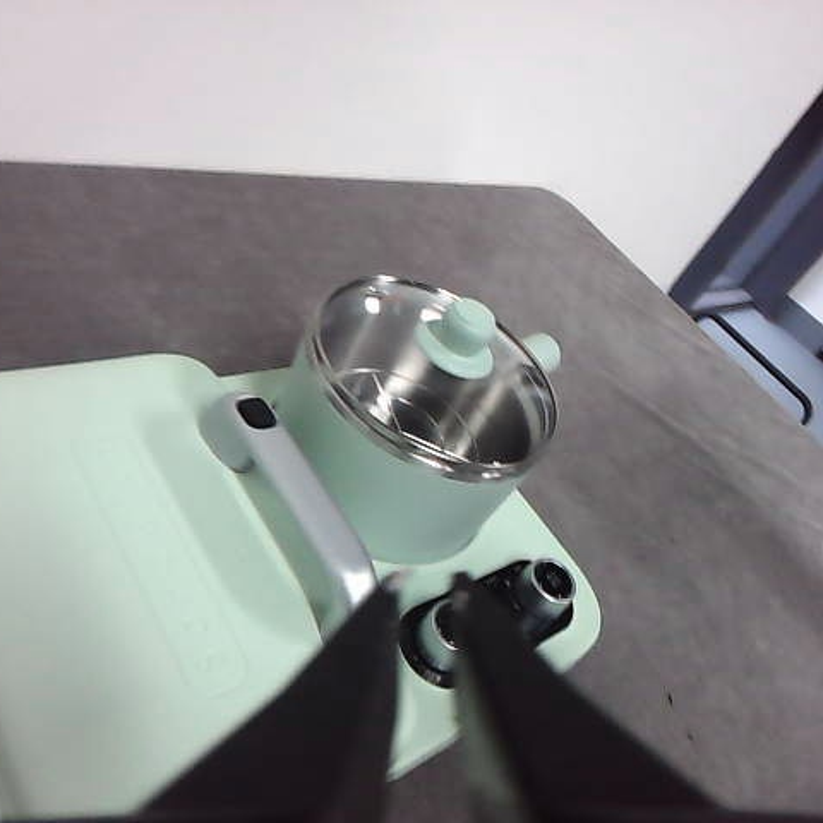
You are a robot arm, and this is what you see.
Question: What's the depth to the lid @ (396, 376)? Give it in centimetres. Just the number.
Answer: 48.6

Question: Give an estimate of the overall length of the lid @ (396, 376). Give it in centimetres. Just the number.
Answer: 15.3

